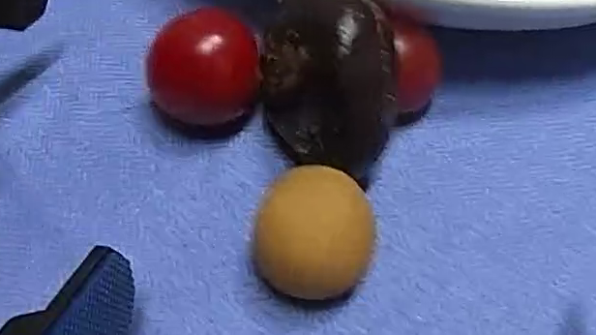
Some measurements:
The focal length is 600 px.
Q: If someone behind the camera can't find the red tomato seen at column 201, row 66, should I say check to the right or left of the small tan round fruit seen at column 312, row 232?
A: left
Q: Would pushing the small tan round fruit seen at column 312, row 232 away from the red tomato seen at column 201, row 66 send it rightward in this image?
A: yes
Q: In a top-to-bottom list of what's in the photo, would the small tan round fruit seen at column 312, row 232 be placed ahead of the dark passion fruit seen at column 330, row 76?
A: no
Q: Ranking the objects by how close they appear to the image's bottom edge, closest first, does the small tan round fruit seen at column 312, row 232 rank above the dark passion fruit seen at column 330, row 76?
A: yes
